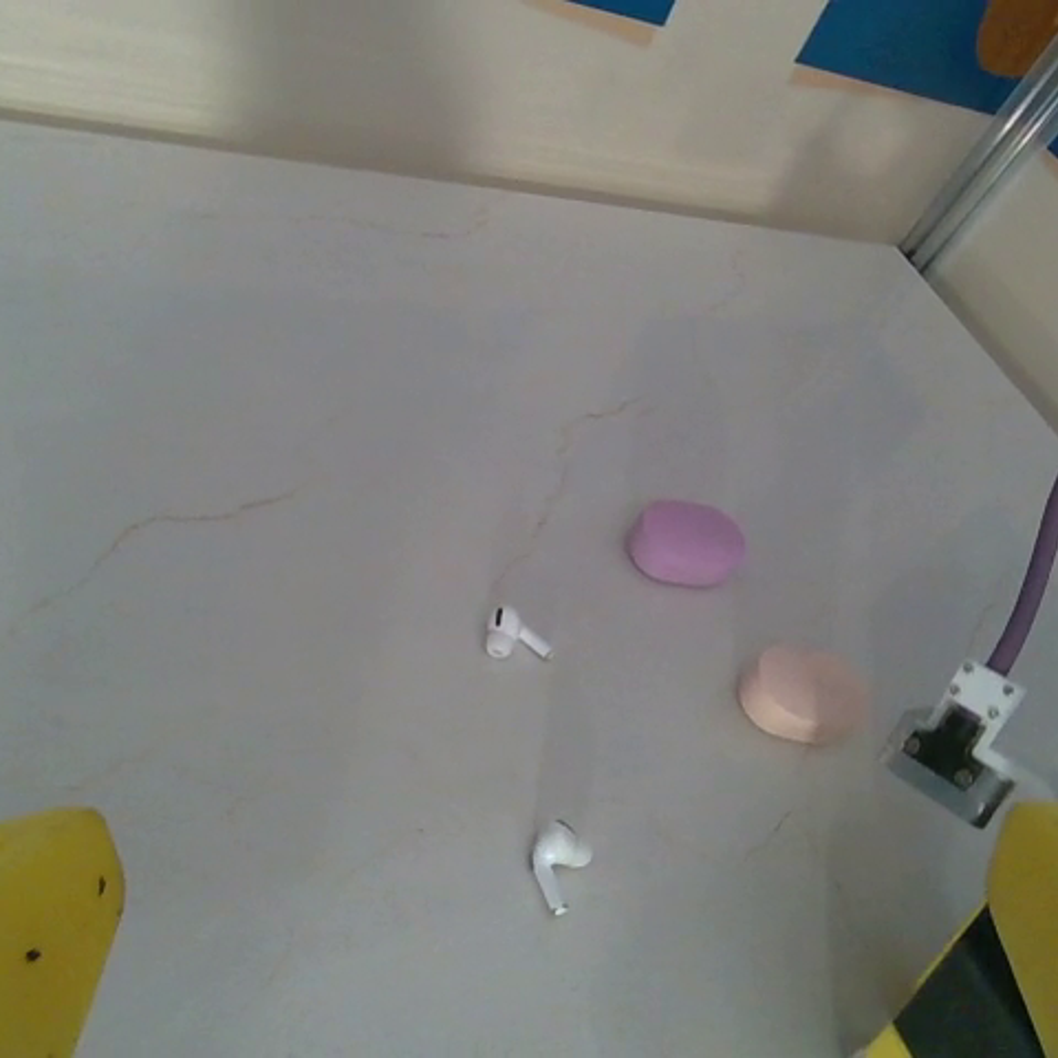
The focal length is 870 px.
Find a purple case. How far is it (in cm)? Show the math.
Location: (682, 541)
Opposite edges: (627, 543), (743, 543)
Apparent size = 743 - 627 = 116 px
Actual size ≈ 6.1 cm
Depth = focal length × actual size / apparent size = 870 × 6.1 / 116 = 45.8 cm
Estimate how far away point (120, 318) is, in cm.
42.5
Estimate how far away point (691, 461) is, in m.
0.517
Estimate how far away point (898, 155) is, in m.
0.786
